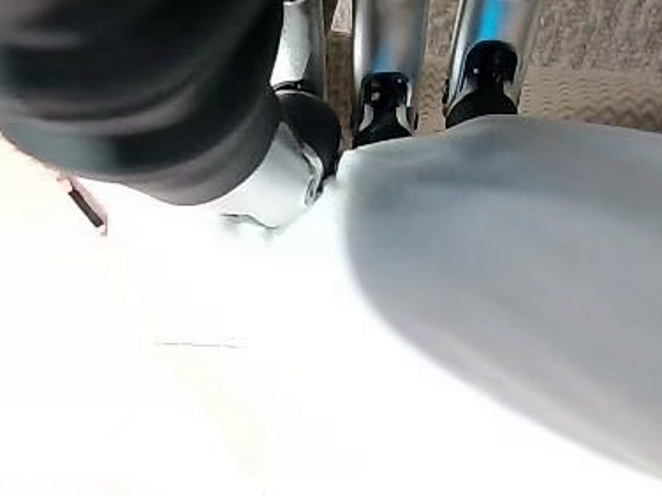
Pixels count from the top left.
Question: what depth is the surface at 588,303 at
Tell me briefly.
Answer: Looks like 12.9 centimeters.

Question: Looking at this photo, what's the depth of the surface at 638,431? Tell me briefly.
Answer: Around 11.5 centimeters.

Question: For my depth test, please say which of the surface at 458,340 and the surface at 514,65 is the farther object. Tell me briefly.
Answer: The surface at 514,65 is deeper.

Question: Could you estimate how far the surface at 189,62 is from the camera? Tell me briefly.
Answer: I'd say 7.6 centimeters.

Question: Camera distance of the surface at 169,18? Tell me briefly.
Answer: It's roughly 7.0 centimeters from the lens.

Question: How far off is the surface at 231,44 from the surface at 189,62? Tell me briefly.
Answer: Somewhere around 0.9 centimeters.

